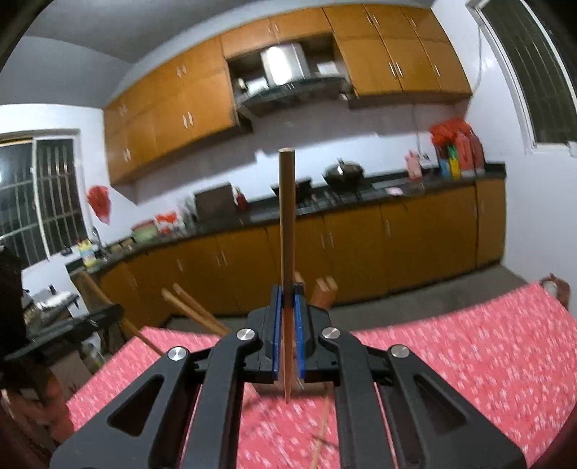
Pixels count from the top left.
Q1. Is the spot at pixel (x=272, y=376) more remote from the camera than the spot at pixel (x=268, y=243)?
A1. no

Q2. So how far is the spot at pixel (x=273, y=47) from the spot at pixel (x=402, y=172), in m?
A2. 1.54

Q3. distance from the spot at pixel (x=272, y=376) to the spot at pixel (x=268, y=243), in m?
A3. 1.43

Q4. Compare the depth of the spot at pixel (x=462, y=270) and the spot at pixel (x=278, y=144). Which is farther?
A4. spot at pixel (x=278, y=144)

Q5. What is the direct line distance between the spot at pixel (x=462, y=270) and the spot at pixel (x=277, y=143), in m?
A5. 1.88

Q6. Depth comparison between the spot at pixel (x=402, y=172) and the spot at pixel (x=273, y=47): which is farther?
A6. spot at pixel (x=402, y=172)

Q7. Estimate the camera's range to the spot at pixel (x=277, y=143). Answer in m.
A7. 1.85

